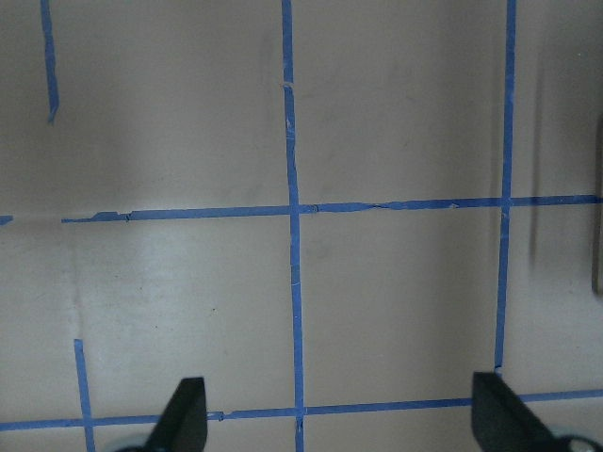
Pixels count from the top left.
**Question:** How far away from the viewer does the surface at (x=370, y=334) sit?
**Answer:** ~50.8 cm

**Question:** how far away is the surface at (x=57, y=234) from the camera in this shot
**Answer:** ~47.2 cm

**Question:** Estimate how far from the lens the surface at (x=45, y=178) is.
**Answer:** ~46.2 cm

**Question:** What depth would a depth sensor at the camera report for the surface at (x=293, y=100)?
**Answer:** ~46.4 cm

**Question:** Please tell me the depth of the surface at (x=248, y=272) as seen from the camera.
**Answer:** ~48.9 cm

